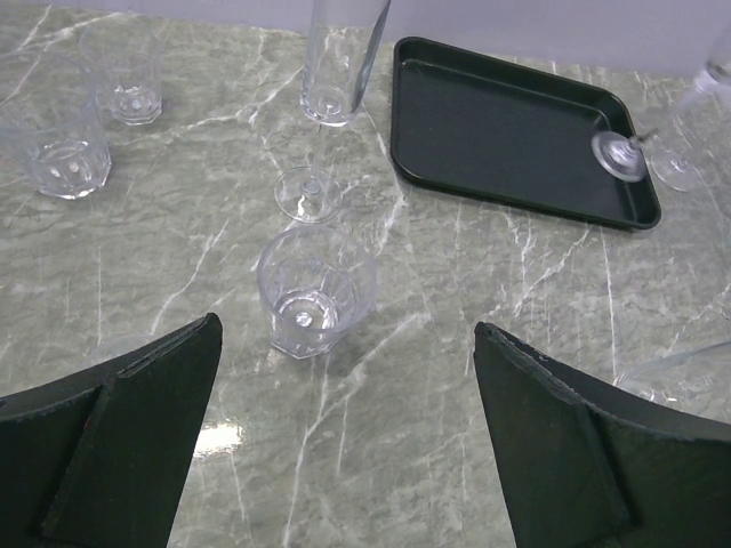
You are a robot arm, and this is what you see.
Input: Do I correct left or right to get aligned with the short tumbler at pixel (315, 274)? Use a full sentence.
Output: Relative to my fingers, the short tumbler at pixel (315, 274) is on my left.
Input: Does the TCP fall short of the short tumbler at pixel (315, 274) after 80 mm along its heading? Write 1 for yes and 0 for no.
Output: 1
